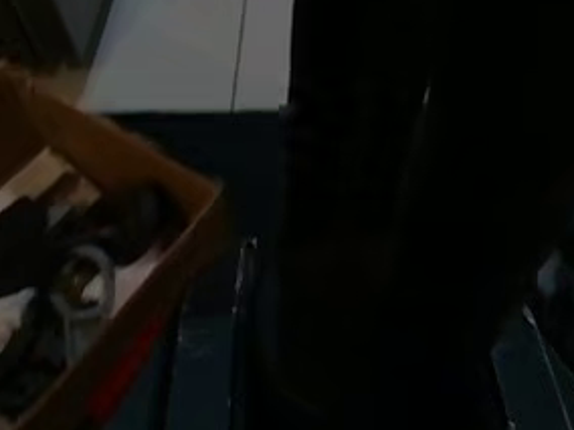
**Question:** Can you tell me whether the point at <245, 91> or the point at <11, 210> is closer to the camera?
**Answer:** The point at <11, 210>, I think.

**Question:** Work out how far the point at <195, 114> is from the camera's viewpoint.
**Answer:** Roughly 773 mm.

**Question:** At what distance from the camera does the point at <19, 158> appear?
**Answer:** Somewhere near 688 mm.

**Question:** Please give distance of the point at <19, 158> from the point at <195, 114>.
**Answer:** My estimate is 173 mm.

**Question:** Taking 400 mm as the threshold, is the point at <65, 15> beyond it from the camera? True or false?
**Answer:** true

